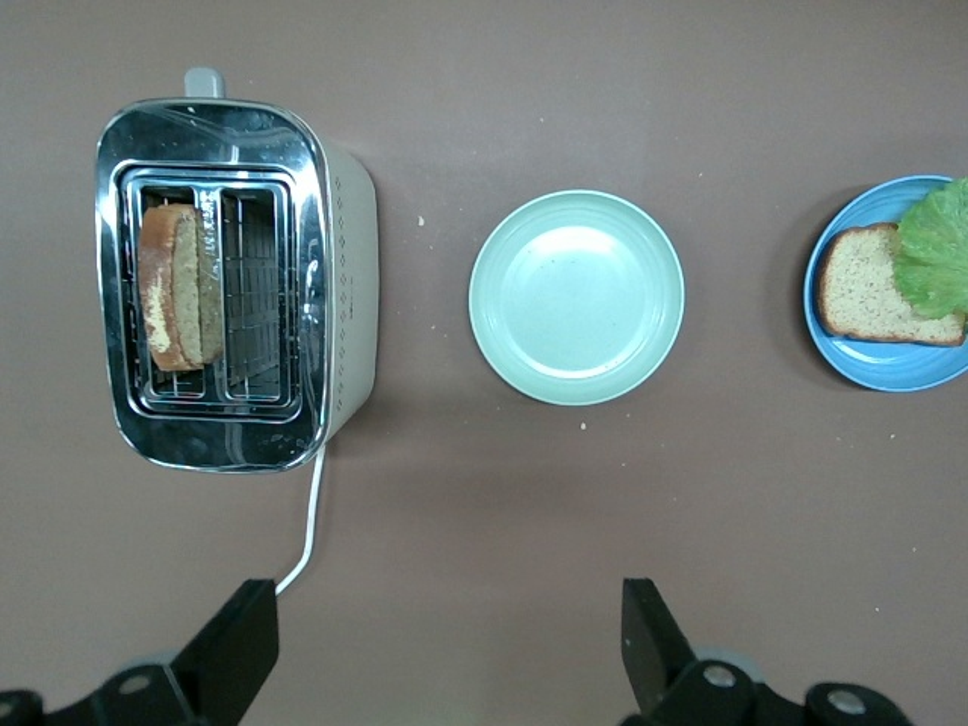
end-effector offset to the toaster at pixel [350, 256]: left: 95 mm; up: 122 mm; forward: 288 mm
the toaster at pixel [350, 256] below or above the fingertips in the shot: above
